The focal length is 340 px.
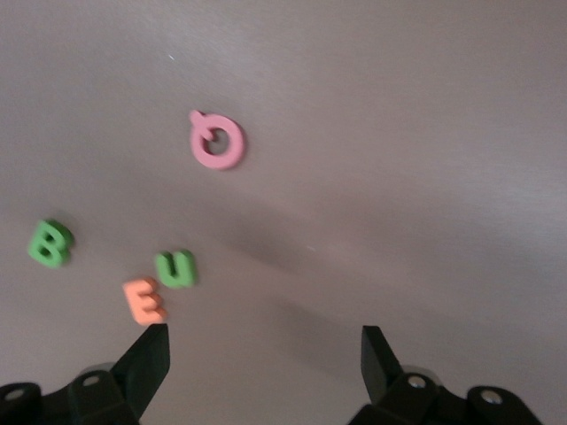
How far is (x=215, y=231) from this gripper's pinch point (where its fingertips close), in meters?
0.09

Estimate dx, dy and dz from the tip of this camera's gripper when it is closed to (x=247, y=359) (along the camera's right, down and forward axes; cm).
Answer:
(-1.8, 4.2, 8.6)

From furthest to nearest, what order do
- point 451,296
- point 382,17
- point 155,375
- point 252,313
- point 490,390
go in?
1. point 252,313
2. point 451,296
3. point 382,17
4. point 155,375
5. point 490,390

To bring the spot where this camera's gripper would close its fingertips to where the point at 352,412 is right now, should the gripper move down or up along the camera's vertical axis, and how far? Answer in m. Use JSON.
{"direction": "down", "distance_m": 0.081}

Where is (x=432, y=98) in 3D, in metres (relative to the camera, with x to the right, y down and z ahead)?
(0.084, -0.068, 0.196)

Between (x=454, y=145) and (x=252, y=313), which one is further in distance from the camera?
(x=252, y=313)

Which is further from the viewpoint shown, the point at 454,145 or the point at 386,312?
the point at 386,312

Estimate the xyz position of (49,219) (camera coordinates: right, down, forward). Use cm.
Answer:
(-17.2, 0.2, 24.6)

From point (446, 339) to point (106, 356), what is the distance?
0.828 ft

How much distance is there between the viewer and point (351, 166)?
0.691 ft

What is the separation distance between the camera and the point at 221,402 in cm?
26.2

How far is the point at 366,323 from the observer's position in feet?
0.76

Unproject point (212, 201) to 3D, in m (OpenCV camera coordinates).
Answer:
(-0.049, -0.010, 0.227)

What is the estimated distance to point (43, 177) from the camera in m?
0.24

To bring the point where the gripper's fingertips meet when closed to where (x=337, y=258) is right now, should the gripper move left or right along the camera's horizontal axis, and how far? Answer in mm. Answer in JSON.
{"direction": "right", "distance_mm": 44}

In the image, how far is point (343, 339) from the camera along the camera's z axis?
0.778 ft

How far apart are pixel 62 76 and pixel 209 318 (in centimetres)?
19.0

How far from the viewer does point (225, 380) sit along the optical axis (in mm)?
257

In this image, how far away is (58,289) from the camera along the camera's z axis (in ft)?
0.85

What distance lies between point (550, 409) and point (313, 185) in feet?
0.72

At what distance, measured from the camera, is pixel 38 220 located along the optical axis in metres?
0.25

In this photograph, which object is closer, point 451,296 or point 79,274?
point 451,296

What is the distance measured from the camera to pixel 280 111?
20.9 cm

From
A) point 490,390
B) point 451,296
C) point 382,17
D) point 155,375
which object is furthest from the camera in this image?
point 451,296

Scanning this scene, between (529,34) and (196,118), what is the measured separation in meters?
0.19

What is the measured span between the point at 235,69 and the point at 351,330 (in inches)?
7.31

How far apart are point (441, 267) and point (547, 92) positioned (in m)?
0.12
